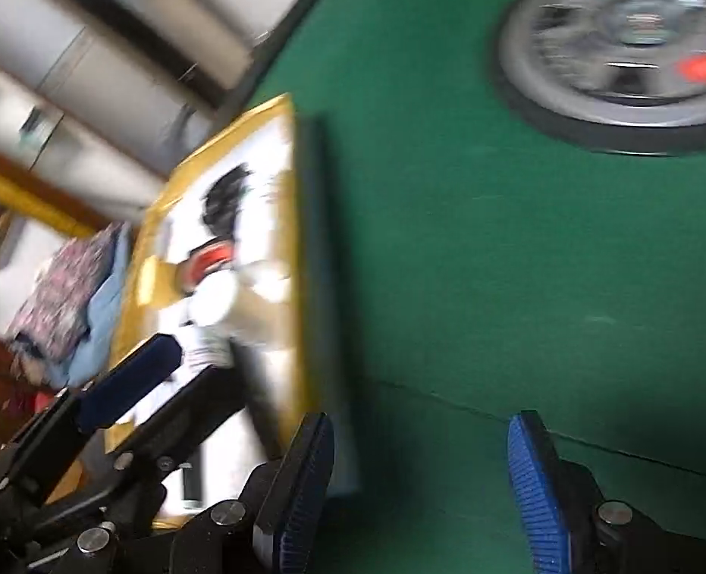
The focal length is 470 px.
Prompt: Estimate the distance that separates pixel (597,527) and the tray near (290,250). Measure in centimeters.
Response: 19.3 centimeters.

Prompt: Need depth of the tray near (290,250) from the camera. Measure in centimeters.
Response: 23.4 centimeters.

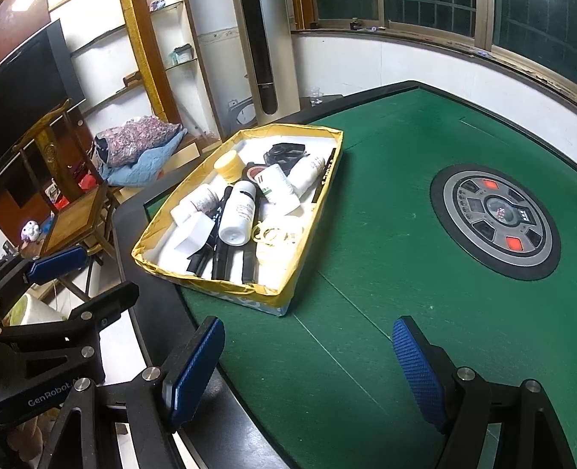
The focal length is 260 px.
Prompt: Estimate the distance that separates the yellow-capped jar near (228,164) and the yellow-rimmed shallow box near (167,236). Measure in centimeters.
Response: 12.3 centimeters.

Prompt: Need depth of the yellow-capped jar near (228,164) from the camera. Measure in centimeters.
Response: 33.8 centimeters.

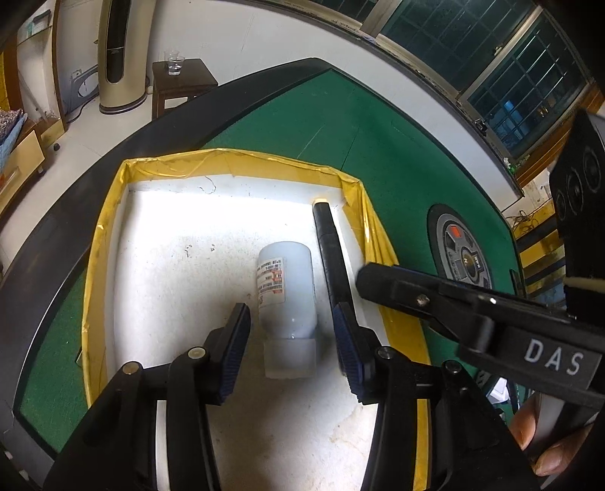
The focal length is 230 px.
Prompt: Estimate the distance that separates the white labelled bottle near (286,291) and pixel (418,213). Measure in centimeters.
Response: 24.2 centimeters.

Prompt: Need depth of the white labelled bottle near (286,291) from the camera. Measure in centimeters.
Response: 12.0 centimeters.

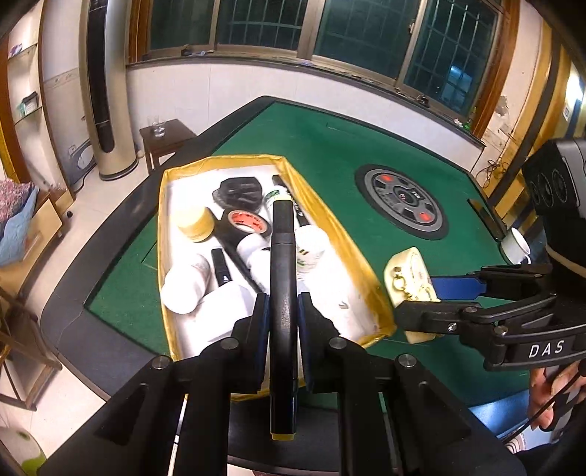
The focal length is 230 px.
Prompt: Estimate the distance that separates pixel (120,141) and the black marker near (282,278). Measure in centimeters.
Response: 177.5 centimeters.

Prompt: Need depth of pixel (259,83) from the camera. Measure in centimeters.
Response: 116.8 centimeters.

